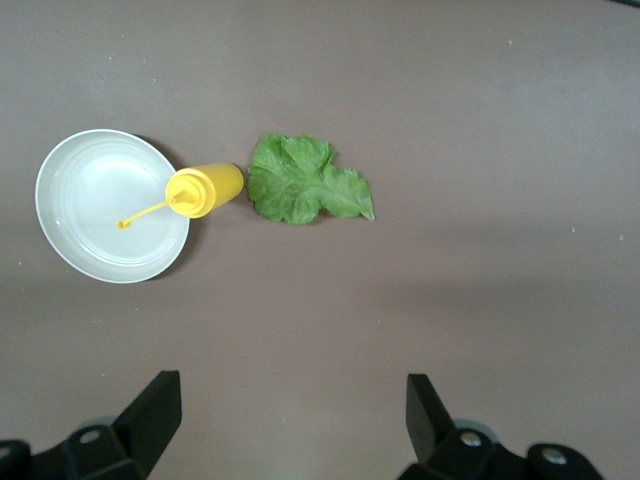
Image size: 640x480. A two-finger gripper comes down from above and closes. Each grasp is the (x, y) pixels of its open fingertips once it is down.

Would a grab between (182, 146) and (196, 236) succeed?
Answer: Yes

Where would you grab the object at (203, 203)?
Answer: [[174, 155], [196, 231]]

